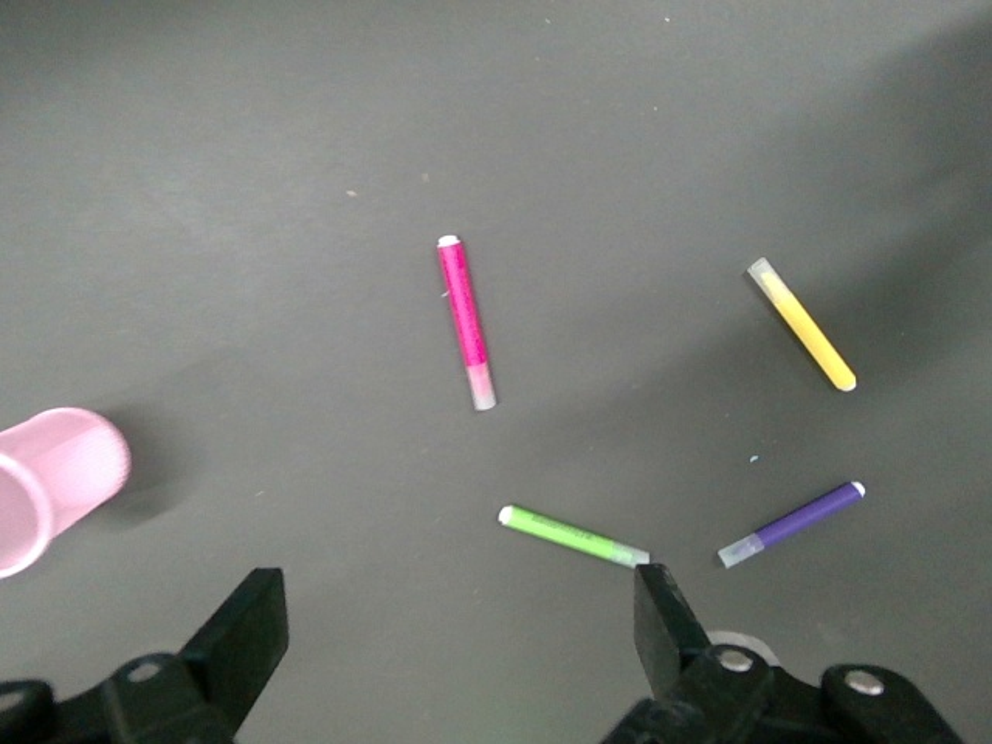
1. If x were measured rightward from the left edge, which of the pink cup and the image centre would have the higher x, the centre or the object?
The centre
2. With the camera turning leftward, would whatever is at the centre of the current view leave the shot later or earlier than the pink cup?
Earlier
